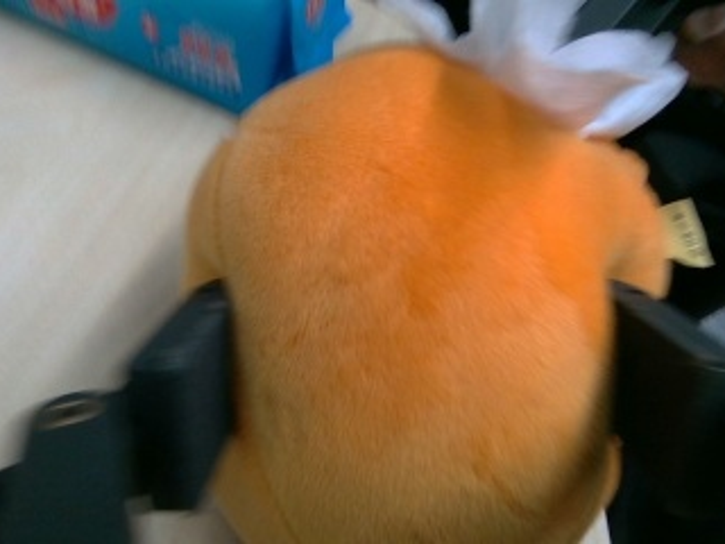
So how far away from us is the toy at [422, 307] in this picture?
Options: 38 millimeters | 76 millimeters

76 millimeters

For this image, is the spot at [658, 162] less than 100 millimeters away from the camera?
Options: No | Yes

No

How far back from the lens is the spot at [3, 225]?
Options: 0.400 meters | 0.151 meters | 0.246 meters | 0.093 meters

0.151 meters

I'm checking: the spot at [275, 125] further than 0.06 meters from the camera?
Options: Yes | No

Yes

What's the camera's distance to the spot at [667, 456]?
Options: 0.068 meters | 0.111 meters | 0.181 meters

0.068 meters

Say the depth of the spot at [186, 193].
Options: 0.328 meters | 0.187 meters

0.187 meters

